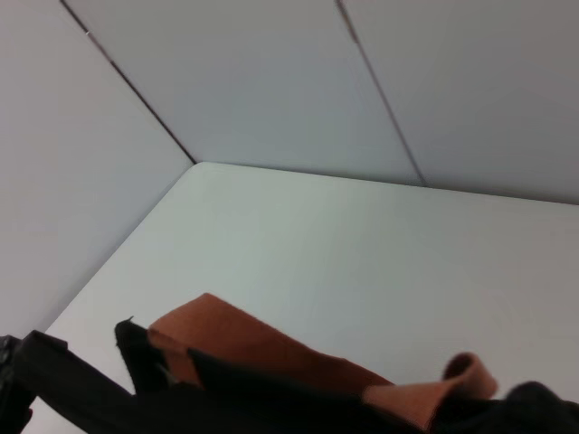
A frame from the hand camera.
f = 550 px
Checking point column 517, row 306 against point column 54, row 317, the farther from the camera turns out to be point column 54, row 317.
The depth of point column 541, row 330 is 15.2 inches.
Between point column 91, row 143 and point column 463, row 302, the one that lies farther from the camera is point column 91, row 143.
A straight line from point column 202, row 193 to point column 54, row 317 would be 10.3 inches long.
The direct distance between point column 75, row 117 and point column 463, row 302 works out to 22.0 inches.
